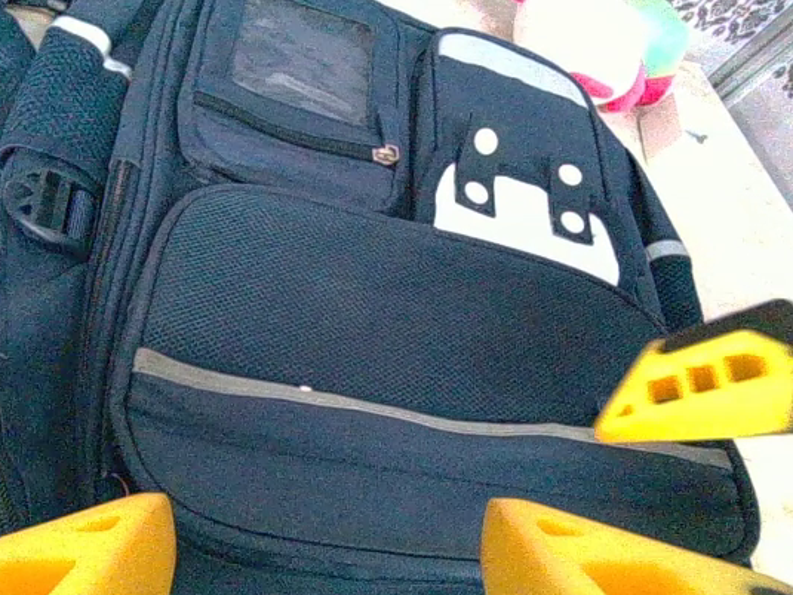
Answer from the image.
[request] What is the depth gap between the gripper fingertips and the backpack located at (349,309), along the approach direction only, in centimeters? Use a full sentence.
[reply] The gripper's remaining advance to be level with the backpack located at (349,309) is 15 cm.
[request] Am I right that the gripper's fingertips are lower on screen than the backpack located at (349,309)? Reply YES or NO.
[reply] YES.
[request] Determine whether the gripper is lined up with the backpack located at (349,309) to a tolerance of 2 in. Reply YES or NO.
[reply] YES
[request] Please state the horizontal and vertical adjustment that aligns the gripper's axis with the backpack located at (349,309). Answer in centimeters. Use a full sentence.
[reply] To line the gripper up with the backpack located at (349,309) in its own frame, it should move 1 cm to the right and 3 cm down.
